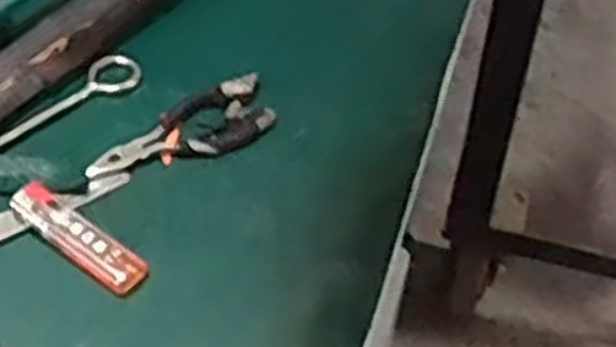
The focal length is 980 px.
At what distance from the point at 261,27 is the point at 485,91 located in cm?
49.4

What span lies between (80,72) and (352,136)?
0.177 m

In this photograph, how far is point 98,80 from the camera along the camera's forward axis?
619mm

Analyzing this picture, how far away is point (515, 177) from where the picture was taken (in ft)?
5.102

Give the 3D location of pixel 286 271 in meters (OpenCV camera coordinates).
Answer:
(-0.012, 0.053, 0.533)

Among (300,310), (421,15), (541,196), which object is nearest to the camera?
(300,310)

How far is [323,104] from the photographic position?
61.8cm

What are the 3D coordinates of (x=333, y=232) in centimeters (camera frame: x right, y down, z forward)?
(1.4, 3.3, 55.3)

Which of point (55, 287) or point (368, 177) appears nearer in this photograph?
point (55, 287)

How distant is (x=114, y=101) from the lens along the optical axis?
61.5cm

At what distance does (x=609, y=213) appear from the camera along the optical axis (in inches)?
58.63

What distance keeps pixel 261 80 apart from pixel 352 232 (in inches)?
4.91

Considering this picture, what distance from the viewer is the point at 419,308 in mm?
1342

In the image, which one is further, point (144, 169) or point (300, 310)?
point (144, 169)

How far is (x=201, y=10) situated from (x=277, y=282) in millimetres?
211

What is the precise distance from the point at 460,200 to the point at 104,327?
0.785 meters

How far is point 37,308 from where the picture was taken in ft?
1.702

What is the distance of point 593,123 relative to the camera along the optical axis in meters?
1.588

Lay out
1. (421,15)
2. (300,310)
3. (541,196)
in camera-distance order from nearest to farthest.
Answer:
1. (300,310)
2. (421,15)
3. (541,196)

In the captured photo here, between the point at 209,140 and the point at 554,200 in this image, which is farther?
the point at 554,200

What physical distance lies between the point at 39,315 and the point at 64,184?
84 mm

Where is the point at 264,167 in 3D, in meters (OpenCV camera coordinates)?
(-0.026, -0.004, 0.580)

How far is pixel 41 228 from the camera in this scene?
537mm
